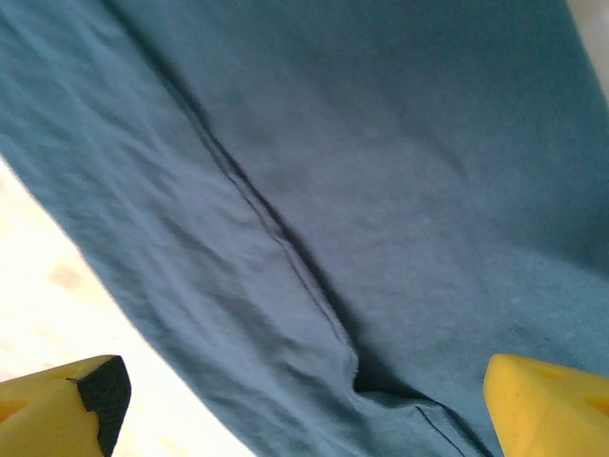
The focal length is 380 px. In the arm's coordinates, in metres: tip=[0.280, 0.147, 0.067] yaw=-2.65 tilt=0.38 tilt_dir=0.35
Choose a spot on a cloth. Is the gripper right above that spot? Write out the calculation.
Cloth: pixel (382, 142)
Spot straight below the gripper: (362, 269)
Offset right in the image ~ 0.004 m
Offset up in the image ~ 0.049 m
Image right, in the arm's axes = (cos(yaw), sin(yaw)) = (cos(-2.65), sin(-2.65)) = (-0.882, -0.472)
Image up, in the arm's axes = (-sin(yaw), cos(yaw)) = (0.472, -0.882)
Move = offset right * image right + offset up * image up = 0.004 * (-0.882, -0.472) + 0.049 * (0.472, -0.882) = (0.020, -0.045) m
Target = tip + move = (0.280, 0.147) + (0.020, -0.045) = (0.300, 0.102) m
Length of the move = sqrt(0.020**2 + (-0.045)**2) = 0.049 m
Lined up (within 0.02 m)? 0.049 >= 0.02, so no
